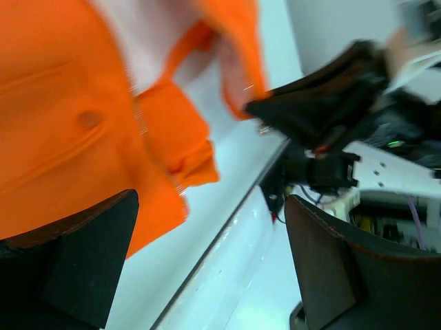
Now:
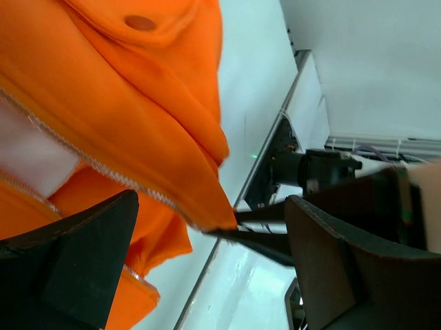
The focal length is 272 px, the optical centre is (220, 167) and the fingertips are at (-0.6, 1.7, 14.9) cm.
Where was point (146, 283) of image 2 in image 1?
[181, 197]
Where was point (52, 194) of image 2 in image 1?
[144, 91]
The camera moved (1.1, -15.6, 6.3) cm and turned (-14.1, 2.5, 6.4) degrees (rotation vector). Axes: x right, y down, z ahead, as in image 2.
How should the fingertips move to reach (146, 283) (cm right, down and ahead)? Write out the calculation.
In image 1: (181, 197)
Lens distortion: small
Corrected for the turn = (181, 197) rotated by (14.1, -2.5, -6.4) degrees = (169, 135)
Disparity in y = 135 - 283 = -148 px
Pixels from centre = 135 - 167 = -32 px
Depth = (focal length * move down - pixels from centre * move ahead) / disparity = (272 * (-15.6) - (-32) * 6.3) / (-148) = (-4243.2 - (-201.6)) / (-148) = -4041.6 / (-148) = 27.3 cm
Right of the camera ≈ -7.5 cm
Down from the camera ≈ 11.8 cm
From the fingertips = (right, down, depth) - fingertips = (-7.5, 11.8, 27.3) - (-0.6, 1.7, 14.9) = (-6.9, 10.1, 12.4) cm
If I closed now, would that point be between the fingertips? no
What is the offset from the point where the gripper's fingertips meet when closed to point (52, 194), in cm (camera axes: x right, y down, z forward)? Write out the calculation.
In image 1: (144, 91)
Lens distortion: small
Corrected for the turn = (144, 91) rotated by (14.1, -2.5, -6.4) degrees = (109, 21)
Disparity in y = 21 - 194 = -173 px
Pixels from centre = 21 - 167 = -146 px
Depth = (focal length * move down - pixels from centre * move ahead) / disparity = (272 * (-15.6) - (-146) * 6.3) / (-173) = (-4243.2 - (-919.8)) / (-173) = -3323.4 / (-173) = 19.2 cm
Right of the camera ≈ -12.1 cm
Down from the camera ≈ 2.0 cm
From the fingertips = (right, down, depth) - fingertips = (-12.1, 2.0, 19.2) - (-0.6, 1.7, 14.9) = (-11.5, 0.3, 4.3) cm
If I closed now, would that point be between the fingertips? no
